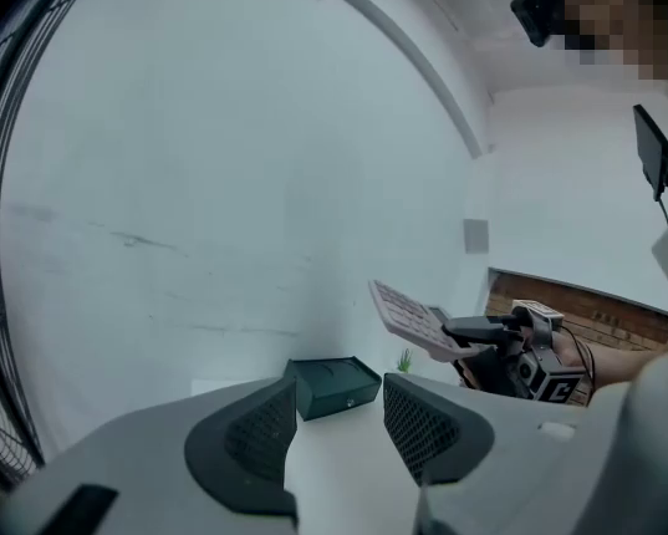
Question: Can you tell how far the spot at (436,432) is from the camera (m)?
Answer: 0.057 m from the camera.

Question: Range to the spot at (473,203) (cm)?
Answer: The depth is 98.7 cm.

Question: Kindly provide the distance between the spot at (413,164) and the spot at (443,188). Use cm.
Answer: I get 27.3 cm.

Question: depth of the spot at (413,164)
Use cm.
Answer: The camera is 66.5 cm from the spot at (413,164).

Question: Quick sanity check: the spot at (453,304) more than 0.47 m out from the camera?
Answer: Yes

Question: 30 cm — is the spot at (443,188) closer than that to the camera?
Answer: No

